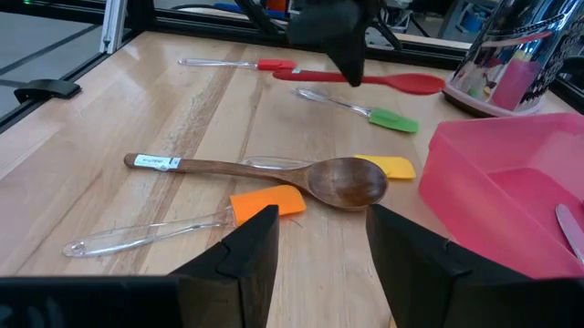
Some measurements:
So how much further back is pixel (122, 29) than pixel (296, 236), then? Reply in plain English. -> Depth-wise, pixel (122, 29) exceeds pixel (296, 236) by 22.4 centimetres.
How far into the scene is pixel (449, 49), counting from the camera? Reply in plain English. -> From the lens, pixel (449, 49) is about 55.1 centimetres away.
Looking at this photo, what's the depth of pixel (325, 205)? Reply in plain English. -> The image puts pixel (325, 205) at a depth of 25.4 centimetres.
Are the camera and pixel (299, 255) more than 31 centimetres apart? True or false? -> False.
Checking: how far is pixel (472, 65) from my camera right now? Reply in plain English. -> The distance between the camera and pixel (472, 65) comes out to 39.3 centimetres.
What is the depth value of pixel (73, 238)? Reply in plain English. -> Relative to the camera, pixel (73, 238) sits at a depth of 20.4 centimetres.
